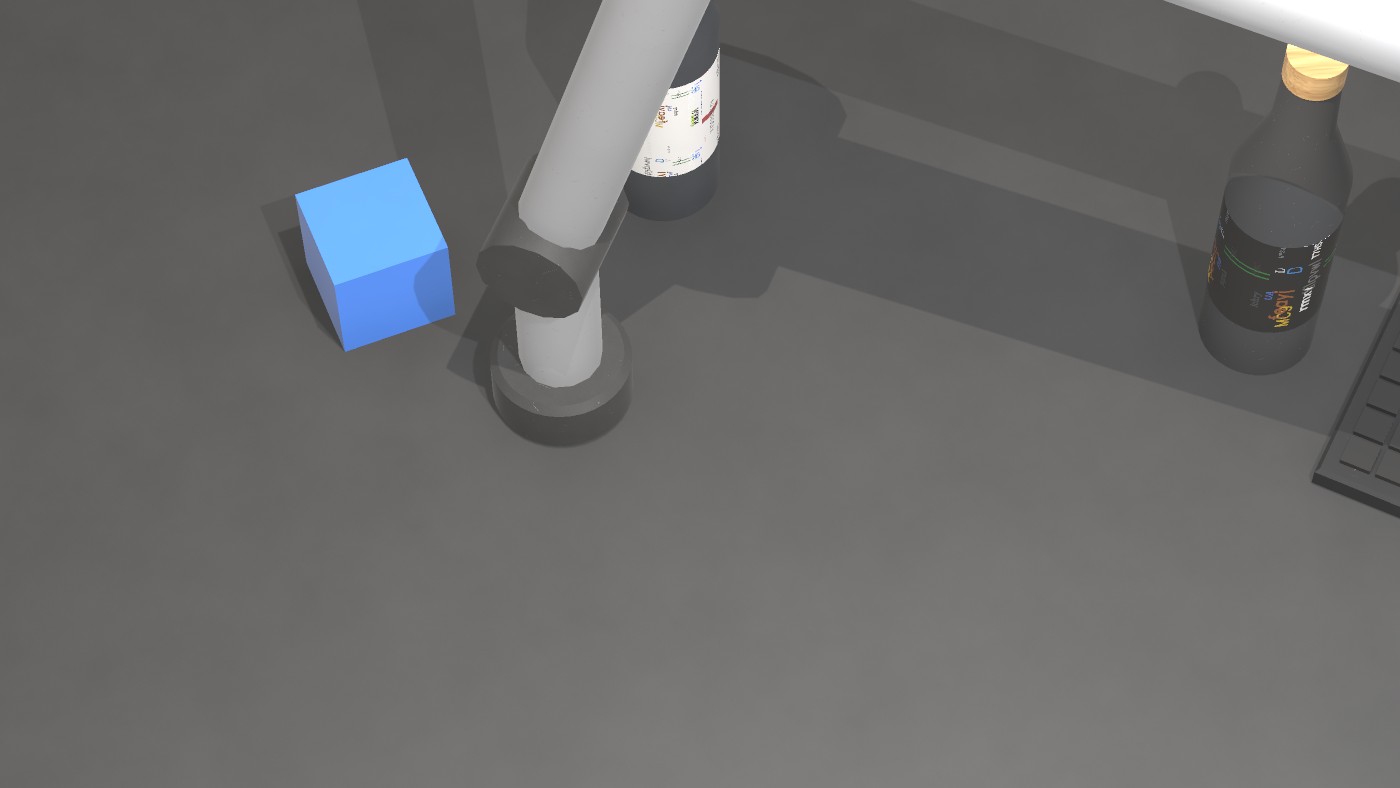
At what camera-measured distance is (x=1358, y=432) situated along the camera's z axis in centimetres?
180.4

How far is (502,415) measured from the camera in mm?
1825

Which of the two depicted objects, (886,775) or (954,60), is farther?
(954,60)

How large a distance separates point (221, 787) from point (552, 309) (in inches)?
11.05

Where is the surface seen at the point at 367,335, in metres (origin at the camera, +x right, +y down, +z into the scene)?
(-0.173, -0.030, 1.849)

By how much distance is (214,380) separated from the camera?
1.84 m

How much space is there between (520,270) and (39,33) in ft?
1.34

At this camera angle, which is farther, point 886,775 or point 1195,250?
point 1195,250

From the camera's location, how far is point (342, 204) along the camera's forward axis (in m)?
1.83

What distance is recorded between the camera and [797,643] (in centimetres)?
175.9

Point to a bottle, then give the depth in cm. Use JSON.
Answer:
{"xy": [1279, 224], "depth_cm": 173.1}

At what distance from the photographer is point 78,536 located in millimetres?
1794

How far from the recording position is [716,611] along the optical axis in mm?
1769

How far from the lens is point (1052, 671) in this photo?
68.91 inches

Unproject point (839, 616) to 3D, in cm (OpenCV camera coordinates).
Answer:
(6.9, 11.0, 176.7)

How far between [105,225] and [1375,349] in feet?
2.20

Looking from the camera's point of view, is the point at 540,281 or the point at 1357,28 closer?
the point at 1357,28

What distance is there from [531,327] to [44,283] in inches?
11.35
